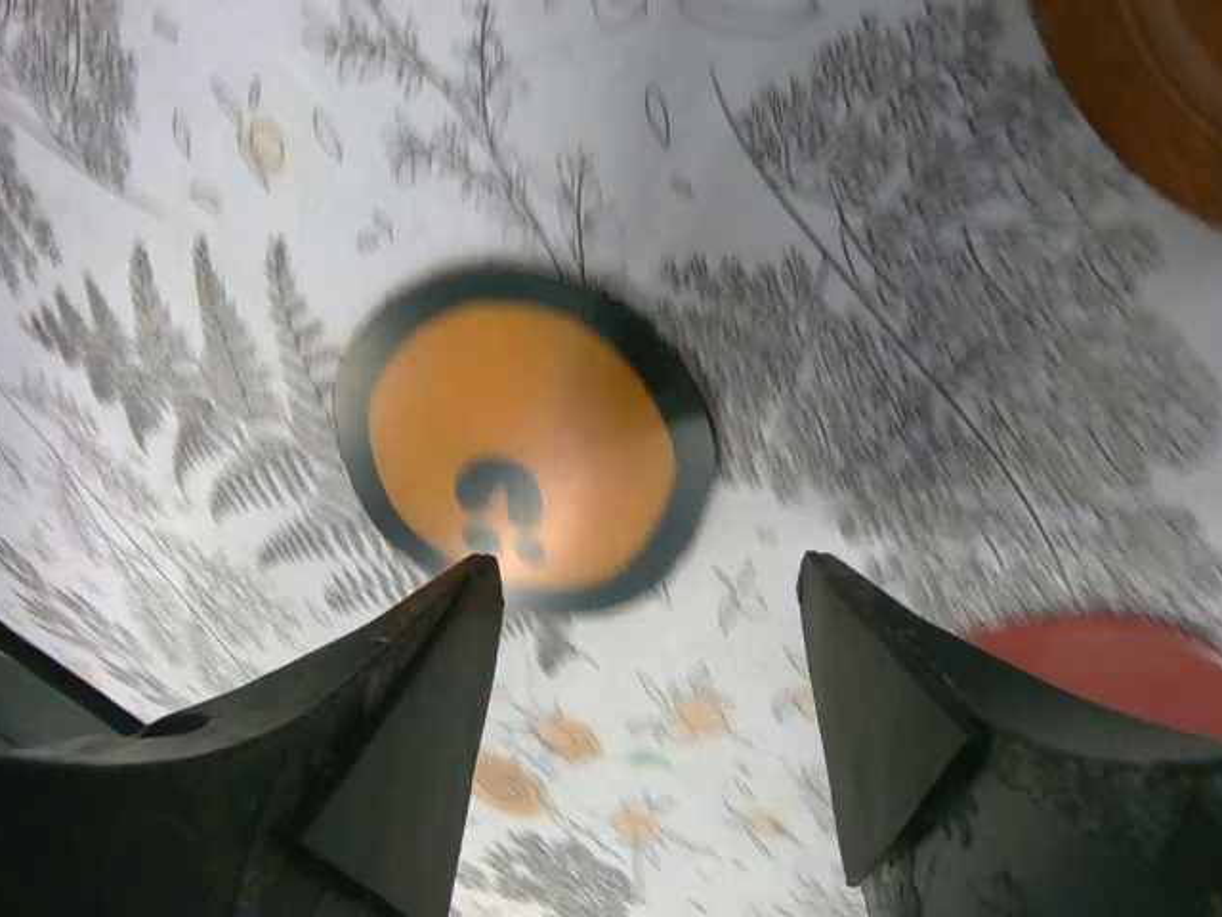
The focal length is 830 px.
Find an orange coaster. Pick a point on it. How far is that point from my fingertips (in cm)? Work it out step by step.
Where the fingertips would meet: pixel (648, 569), depth ≈ 14.9 cm
Orange coaster: pixel (524, 428), depth ≈ 17.1 cm
Forward = object depth - fingertip depth = 17.1 - 14.9 = 2.2 cm
Right of the fingertips ≈ -2.6 cm
Down from the fingertips ≈ -2.6 cm
Straight-line distance = √(forward² + right² + down²) = √(2.2² + (-2.6)² + (-2.6)²) = 4.3 cm
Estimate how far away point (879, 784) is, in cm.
9.5
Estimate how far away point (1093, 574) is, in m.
0.150
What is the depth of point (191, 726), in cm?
7.3
